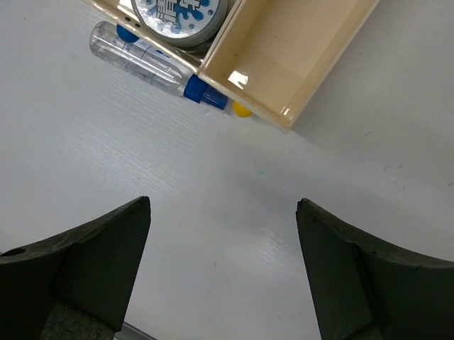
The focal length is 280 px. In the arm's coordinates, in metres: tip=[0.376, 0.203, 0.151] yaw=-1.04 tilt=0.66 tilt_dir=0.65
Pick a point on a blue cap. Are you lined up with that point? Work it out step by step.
Blue cap: pixel (197, 91)
Spot straight below the gripper: (240, 158)
Error right in the image ≈ -0.036 m
Error up in the image ≈ 0.064 m
Image right, in the arm's axes = (cos(yaw), sin(yaw)) = (cos(-1.04), sin(-1.04)) = (0.506, -0.862)
Image up, in the arm's axes = (-sin(yaw), cos(yaw)) = (0.862, 0.506)
Move = error right × image right + error up × image up = -0.036 × (0.506, -0.862) + 0.064 × (0.862, 0.506) = (0.037, 0.063) m
Target = tip + move = (0.376, 0.203) + (0.037, 0.063) = (0.413, 0.266) m
Length of the move = √(0.037² + 0.063²) = 0.073 m
Lined up (within 0.02 m)? 0.073 ≥ 0.02, so no
